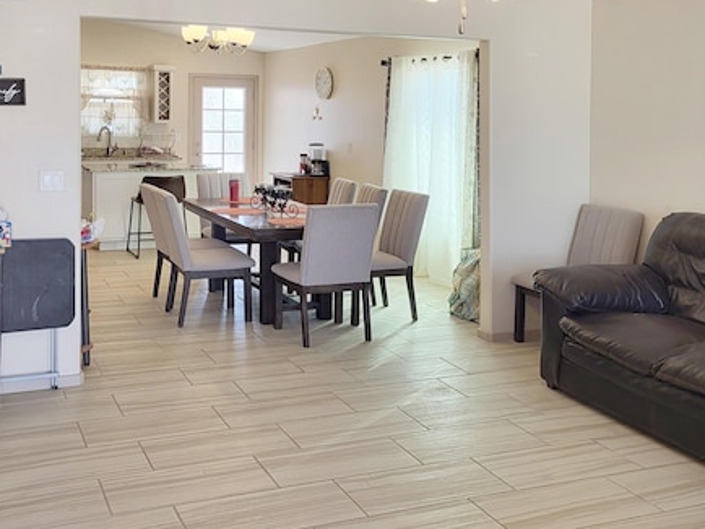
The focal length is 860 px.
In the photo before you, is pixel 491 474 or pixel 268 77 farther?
pixel 268 77

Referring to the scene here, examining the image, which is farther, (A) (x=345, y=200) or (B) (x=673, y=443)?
(A) (x=345, y=200)

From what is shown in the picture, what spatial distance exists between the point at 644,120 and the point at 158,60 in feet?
24.0

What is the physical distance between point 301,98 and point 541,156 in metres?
5.48

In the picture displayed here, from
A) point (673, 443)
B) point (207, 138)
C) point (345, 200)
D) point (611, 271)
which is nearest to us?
point (673, 443)

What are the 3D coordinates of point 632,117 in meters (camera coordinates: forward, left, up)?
(5.81, -1.84, 0.96)

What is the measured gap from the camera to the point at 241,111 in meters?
12.1

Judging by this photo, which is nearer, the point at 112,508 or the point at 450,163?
the point at 112,508

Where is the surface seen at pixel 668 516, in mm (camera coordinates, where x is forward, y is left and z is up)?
(3396, -1236, -990)

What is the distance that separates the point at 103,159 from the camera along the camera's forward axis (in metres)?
10.7

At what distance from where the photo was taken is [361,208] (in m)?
5.83

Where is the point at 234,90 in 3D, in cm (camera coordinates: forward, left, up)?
(1202, 164, 241)

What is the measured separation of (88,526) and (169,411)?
4.43ft

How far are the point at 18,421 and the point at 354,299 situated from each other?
2.90m

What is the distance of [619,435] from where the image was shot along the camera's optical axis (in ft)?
14.2

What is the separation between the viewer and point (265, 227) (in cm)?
606

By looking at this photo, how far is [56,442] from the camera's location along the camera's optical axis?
403cm

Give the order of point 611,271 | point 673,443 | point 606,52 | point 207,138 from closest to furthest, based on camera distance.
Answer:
point 673,443
point 611,271
point 606,52
point 207,138

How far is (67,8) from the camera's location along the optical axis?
4.64 m

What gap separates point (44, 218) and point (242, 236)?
70.9 inches

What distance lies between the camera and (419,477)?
373cm

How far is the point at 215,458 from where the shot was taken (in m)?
3.88

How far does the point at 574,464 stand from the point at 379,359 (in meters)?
1.93
